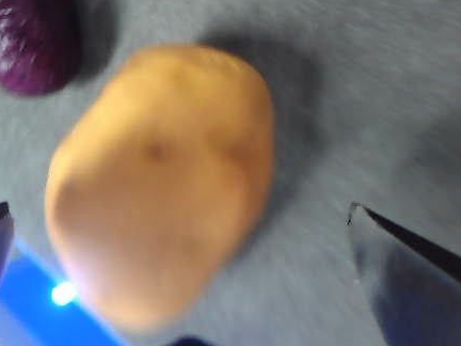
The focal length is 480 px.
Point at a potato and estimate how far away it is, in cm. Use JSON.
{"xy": [158, 187], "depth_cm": 13.0}
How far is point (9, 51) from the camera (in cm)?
16.8
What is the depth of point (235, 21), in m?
0.176
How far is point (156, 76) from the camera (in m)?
0.136
